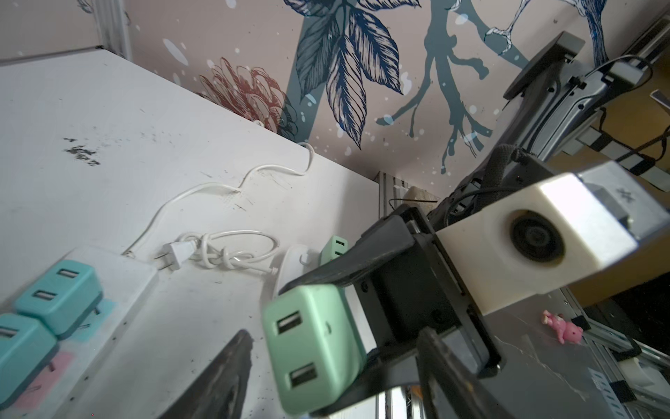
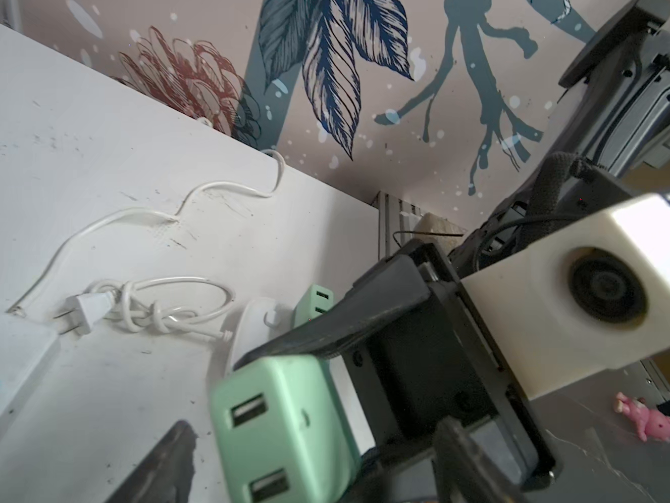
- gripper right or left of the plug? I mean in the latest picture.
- right
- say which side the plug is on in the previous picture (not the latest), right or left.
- left
